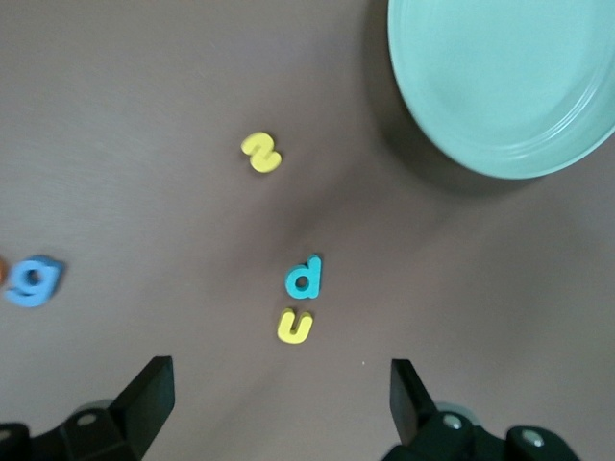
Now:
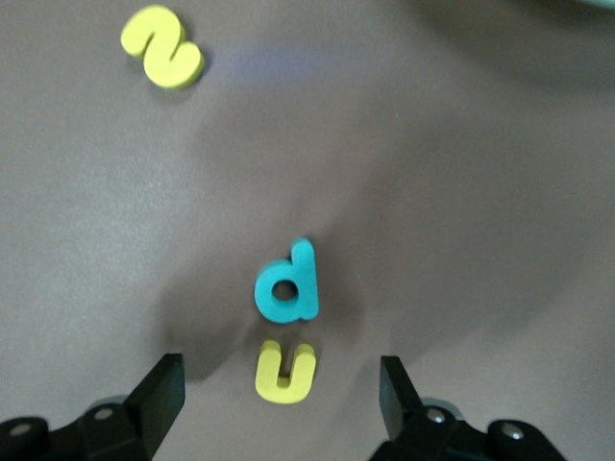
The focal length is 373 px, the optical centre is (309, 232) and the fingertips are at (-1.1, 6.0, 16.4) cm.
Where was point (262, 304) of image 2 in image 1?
[289, 288]
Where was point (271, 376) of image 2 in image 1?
[287, 327]
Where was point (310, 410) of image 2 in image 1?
[305, 348]
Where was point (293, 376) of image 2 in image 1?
[299, 328]
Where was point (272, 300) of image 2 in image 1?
[294, 286]
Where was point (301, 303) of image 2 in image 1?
[309, 289]
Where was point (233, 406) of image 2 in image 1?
[261, 344]
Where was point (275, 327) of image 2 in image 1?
[293, 300]
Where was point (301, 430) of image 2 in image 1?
[297, 360]
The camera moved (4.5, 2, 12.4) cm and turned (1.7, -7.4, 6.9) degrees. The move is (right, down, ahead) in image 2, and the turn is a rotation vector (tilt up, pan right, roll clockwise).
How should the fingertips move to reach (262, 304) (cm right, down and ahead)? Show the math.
Same point in image 1: (289, 288)
Lens distortion: small
Without the rotation = (289, 288) rotated by (-1.7, 7.4, -6.9) degrees = (345, 299)
Parallax in x = 345 - 262 = 83 px
Pixels from centre = 345 - 309 = 36 px
Depth = (focal length · move right - pixels from centre · move ahead) / parallax = (373 · 4.5 - 36 · 12.4) / 83 = (1678.5 - 446.4) / 83 = 1232.1 / 83 = 14.8 cm
Right of the camera = (x - centre x) · depth / focal length = (262 - 309) · 14.8 / 373 = -1.9 cm
Down from the camera = (y - centre y) · depth / focal length = (304 - 232) · 14.8 / 373 = 2.9 cm
From the fingertips = (right, down, depth) - fingertips = (-1.9, 2.9, 14.8) - (-1.1, 6.0, 16.4) = (-0.8, -3.1, -1.6) cm
If I closed now, would that point be between the fingertips? no
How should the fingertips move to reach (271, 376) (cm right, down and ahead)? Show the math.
Same point in image 1: (287, 327)
Lens distortion: small
Without the rotation = (287, 327) rotated by (-1.7, 7.4, -6.9) degrees = (348, 338)
Parallax in x = 348 - 271 = 77 px
Pixels from centre = 348 - 309 = 39 px
Depth = (focal length · move right - pixels from centre · move ahead) / parallax = (373 · 4.5 - 39 · 12.4) / 77 = (1678.5 - 483.6) / 77 = 1194.9 / 77 = 15.5 cm
Right of the camera = (x - centre x) · depth / focal length = (271 - 309) · 15.5 / 373 = -1.6 cm
Down from the camera = (y - centre y) · depth / focal length = (376 - 232) · 15.5 / 373 = 6.0 cm
From the fingertips = (right, down, depth) - fingertips = (-1.6, 6.0, 15.5) - (-1.1, 6.0, 16.4) = (-0.5, 0.0, -0.9) cm
If I closed now, would that point be between the fingertips? yes
